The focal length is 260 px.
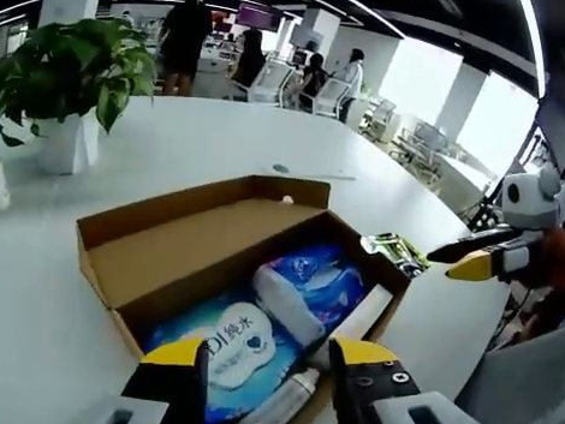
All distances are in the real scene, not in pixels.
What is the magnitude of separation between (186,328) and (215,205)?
0.213 metres

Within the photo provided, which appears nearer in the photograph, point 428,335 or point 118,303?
point 118,303

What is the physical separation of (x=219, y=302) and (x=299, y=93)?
3.176 m

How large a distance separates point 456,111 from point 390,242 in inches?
202.71

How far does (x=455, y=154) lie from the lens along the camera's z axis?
12.532ft

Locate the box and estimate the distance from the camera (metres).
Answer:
(237,292), 0.273 metres

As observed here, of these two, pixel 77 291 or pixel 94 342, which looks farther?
pixel 77 291

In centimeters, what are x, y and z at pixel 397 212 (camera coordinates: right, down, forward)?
(31.5, -0.4, 64.8)

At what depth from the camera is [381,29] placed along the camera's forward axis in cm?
472.2

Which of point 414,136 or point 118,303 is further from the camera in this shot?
point 414,136

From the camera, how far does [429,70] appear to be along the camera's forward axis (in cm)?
416.0

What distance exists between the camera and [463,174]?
1.910 m

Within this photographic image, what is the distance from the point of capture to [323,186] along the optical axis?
360 mm

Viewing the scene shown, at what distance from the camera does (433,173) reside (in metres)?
3.688

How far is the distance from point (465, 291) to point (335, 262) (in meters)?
0.420

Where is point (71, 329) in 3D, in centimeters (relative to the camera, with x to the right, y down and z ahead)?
(-22.9, 12.3, 18.1)

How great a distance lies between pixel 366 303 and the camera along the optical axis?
27.0cm

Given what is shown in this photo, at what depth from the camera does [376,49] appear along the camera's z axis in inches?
196.56
